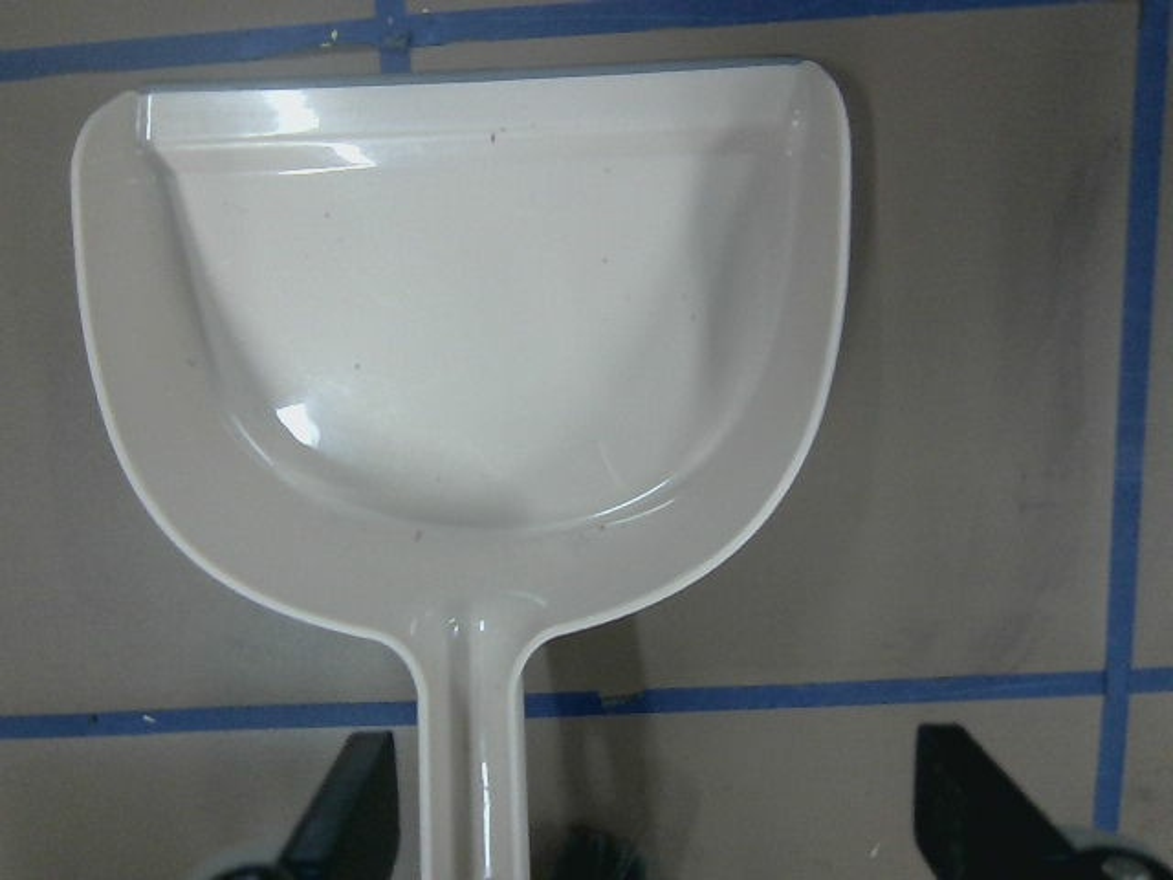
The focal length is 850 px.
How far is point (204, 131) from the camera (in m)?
0.28
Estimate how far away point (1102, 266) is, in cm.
28.3
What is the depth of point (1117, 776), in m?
0.32
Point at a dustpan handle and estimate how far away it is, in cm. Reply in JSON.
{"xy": [473, 824], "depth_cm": 24.7}
